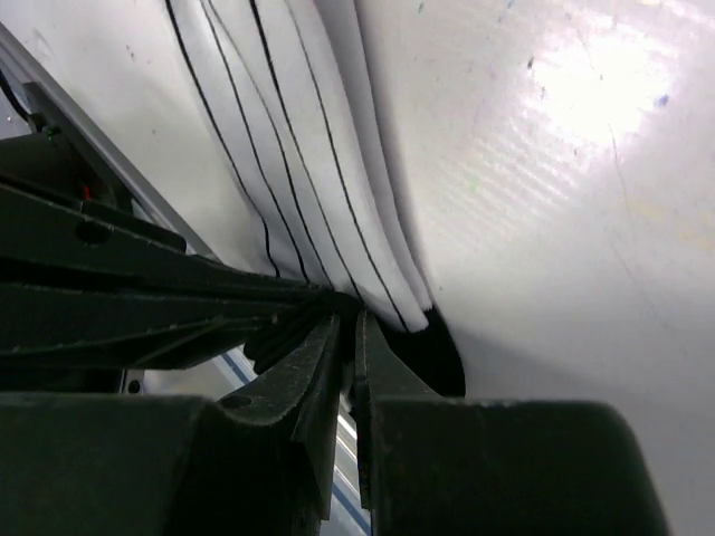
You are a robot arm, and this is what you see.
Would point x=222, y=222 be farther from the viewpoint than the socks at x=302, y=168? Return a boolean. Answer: True
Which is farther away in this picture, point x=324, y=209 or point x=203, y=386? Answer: Point x=203, y=386.
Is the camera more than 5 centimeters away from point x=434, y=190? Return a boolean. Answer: True
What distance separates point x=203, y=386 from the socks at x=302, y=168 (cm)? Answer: Approx. 29.0 centimeters.
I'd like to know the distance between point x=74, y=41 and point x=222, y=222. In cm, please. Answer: Approx. 18.0 centimeters.
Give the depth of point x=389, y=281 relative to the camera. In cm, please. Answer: Approx. 13.6 centimeters.
